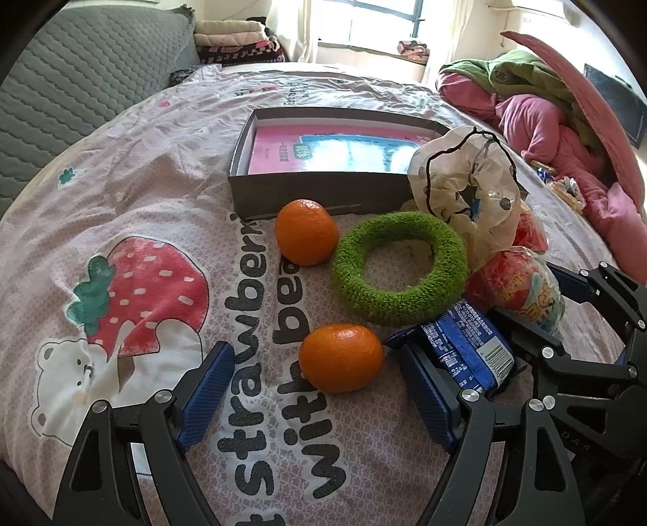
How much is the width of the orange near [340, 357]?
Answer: Approx. 37 millimeters.
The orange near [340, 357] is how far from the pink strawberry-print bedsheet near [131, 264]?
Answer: Approx. 140 millimeters.
